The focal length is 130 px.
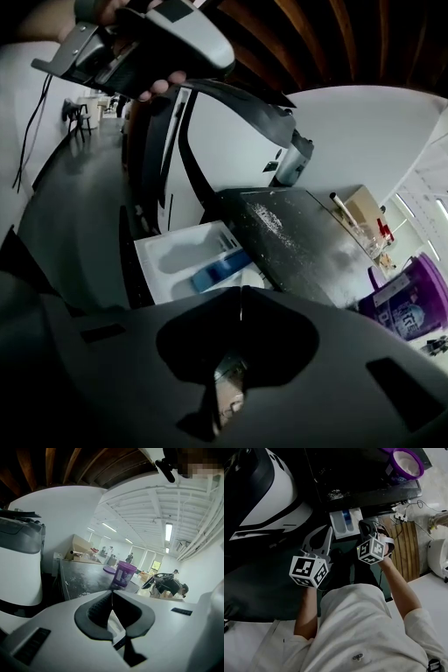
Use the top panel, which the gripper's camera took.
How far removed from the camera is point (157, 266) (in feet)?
0.541

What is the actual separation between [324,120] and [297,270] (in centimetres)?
162.2

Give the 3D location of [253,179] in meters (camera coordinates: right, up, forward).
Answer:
(0.116, 0.180, 0.512)

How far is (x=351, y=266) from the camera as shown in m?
0.248

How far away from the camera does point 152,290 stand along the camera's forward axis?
14.0cm

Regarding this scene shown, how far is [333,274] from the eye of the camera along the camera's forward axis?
7.78 inches

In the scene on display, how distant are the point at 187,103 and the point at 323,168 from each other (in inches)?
54.71

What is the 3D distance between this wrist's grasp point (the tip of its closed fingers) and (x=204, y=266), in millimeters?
99

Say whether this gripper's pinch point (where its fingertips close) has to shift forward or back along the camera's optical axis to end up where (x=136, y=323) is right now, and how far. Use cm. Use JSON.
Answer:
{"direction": "back", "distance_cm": 6.0}

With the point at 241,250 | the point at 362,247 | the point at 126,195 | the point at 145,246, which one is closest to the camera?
the point at 145,246

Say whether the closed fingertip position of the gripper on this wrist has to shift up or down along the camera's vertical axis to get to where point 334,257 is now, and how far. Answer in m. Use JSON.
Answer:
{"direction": "down", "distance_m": 0.028}

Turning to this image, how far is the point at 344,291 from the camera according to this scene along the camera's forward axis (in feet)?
0.582

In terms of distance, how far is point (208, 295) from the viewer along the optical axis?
0.085 meters

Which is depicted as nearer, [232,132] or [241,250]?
[241,250]

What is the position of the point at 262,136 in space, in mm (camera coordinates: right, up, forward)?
(115, 282, 365)

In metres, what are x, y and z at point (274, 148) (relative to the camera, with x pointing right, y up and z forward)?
(0.191, 0.295, 0.446)

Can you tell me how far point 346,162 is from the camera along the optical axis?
0.908 m

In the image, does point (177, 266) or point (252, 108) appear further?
point (252, 108)

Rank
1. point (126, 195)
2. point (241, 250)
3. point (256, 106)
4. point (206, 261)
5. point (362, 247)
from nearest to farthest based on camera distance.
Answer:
1. point (206, 261)
2. point (241, 250)
3. point (256, 106)
4. point (362, 247)
5. point (126, 195)

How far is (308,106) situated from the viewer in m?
0.962

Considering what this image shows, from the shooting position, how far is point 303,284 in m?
0.158

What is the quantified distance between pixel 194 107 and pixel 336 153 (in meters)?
1.387

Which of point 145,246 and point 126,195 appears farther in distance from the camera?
point 126,195

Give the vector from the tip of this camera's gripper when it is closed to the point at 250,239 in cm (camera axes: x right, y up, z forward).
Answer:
(3.1, 3.0, 7.9)

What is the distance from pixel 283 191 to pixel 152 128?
2.247 feet

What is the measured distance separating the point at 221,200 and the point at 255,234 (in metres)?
0.085

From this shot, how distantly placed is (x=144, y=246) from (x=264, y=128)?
1.465ft
